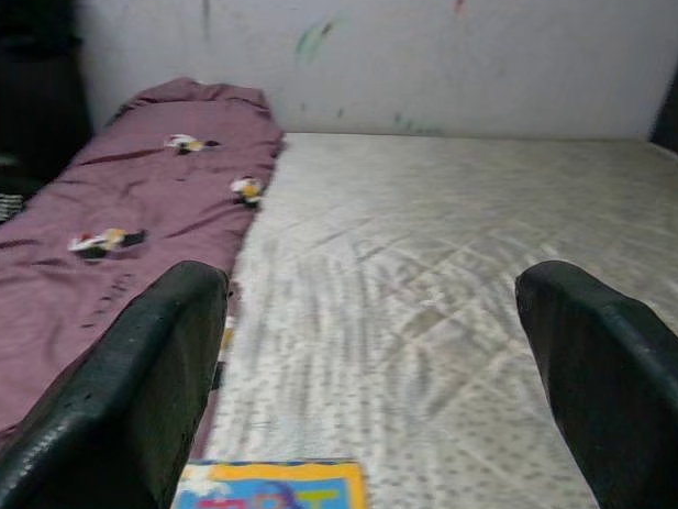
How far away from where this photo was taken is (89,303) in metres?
0.611

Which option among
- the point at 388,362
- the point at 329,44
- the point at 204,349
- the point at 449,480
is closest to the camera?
the point at 204,349

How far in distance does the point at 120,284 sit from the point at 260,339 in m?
0.221

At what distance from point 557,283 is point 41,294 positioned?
0.715 metres

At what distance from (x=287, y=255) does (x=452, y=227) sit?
1.102 feet

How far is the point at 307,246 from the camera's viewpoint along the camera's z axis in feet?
2.648

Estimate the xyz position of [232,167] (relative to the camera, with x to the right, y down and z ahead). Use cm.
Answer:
(-24.4, -19.8, 102.7)

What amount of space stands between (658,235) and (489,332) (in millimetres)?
522

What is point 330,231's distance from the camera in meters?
0.858

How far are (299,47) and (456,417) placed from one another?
3.754ft

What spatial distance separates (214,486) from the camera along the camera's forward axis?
0.414 metres

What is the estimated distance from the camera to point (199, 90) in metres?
1.296

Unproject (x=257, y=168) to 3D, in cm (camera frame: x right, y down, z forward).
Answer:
(-19.2, -20.2, 106.0)

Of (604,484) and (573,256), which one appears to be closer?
(604,484)

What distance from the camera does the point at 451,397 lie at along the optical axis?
0.523 m

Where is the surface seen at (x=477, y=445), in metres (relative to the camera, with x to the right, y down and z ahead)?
(0.144, 0.199, 0.469)

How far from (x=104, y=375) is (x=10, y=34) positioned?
1228mm

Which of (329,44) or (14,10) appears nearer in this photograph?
(14,10)

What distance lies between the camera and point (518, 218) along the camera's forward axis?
3.069ft

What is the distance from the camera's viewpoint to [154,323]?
69mm

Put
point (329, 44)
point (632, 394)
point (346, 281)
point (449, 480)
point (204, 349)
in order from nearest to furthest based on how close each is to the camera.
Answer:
point (632, 394) → point (204, 349) → point (449, 480) → point (346, 281) → point (329, 44)

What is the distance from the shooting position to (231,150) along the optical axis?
1131 millimetres

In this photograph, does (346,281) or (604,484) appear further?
(346,281)
